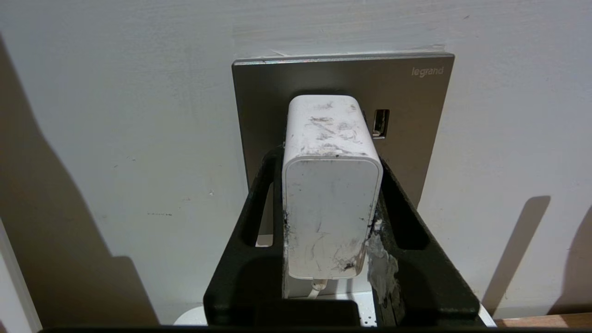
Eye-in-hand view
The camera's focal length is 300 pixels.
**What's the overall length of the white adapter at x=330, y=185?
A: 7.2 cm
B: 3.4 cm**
A

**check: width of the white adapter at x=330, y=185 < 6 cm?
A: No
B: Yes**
B

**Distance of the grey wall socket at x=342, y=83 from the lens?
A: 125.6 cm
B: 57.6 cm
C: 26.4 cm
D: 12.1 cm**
D

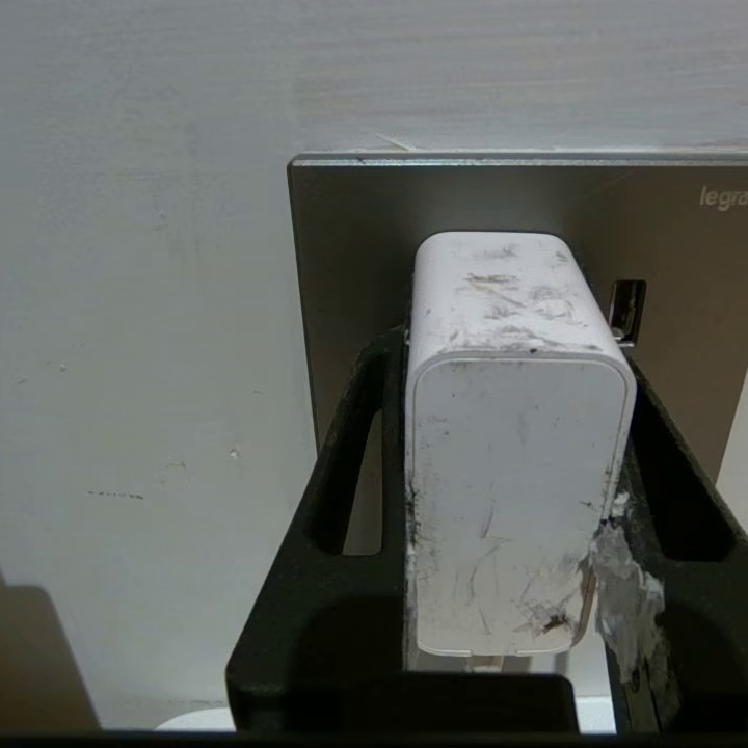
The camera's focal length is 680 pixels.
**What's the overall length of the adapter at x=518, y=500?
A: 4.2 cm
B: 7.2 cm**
B

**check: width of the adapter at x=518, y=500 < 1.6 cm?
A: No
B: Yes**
A

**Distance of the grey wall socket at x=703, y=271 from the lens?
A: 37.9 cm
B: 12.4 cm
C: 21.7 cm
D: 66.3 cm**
B

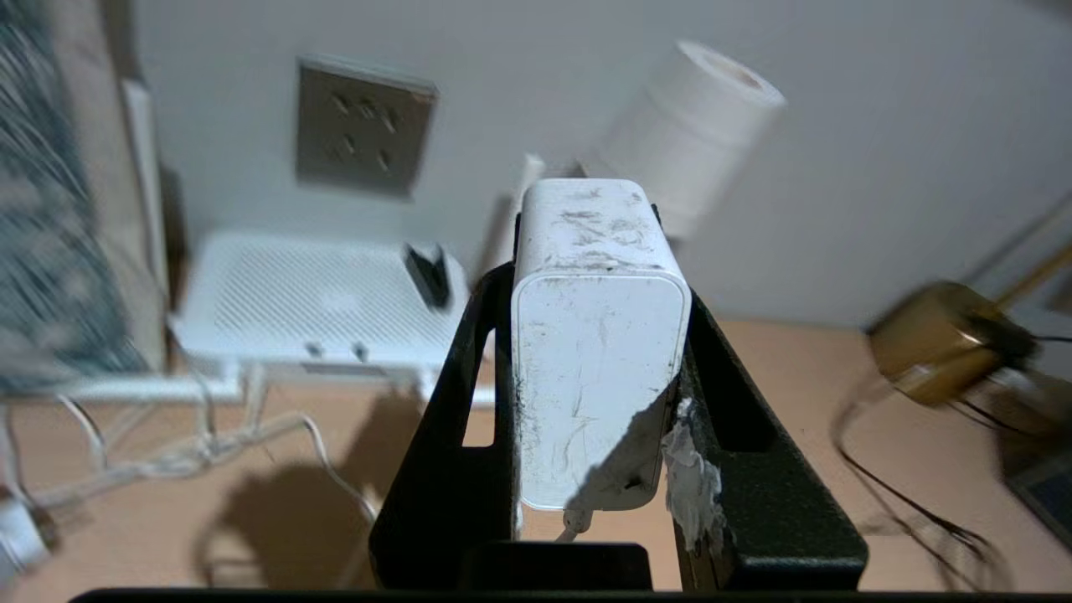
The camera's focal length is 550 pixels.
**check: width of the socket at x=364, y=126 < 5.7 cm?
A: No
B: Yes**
A

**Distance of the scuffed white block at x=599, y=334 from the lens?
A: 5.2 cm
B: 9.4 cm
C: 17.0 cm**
B

